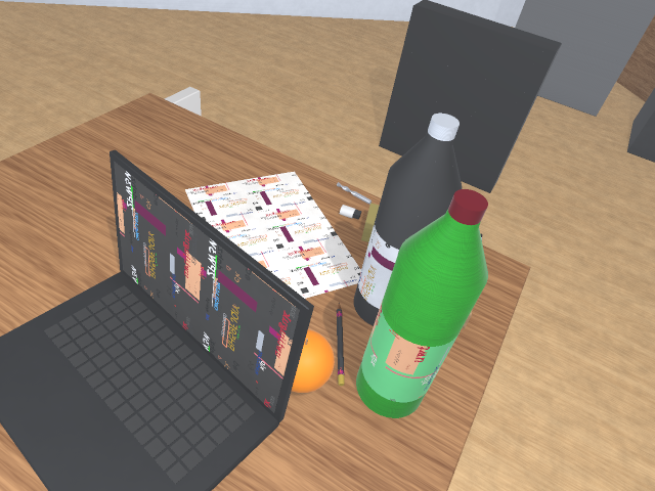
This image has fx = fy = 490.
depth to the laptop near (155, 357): 60cm
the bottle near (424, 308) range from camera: 46cm
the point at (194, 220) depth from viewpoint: 51cm
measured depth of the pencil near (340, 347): 65cm
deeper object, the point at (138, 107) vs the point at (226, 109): The point at (226, 109)
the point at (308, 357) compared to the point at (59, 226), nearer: The point at (308, 357)
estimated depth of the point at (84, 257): 71cm
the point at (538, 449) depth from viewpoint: 154cm
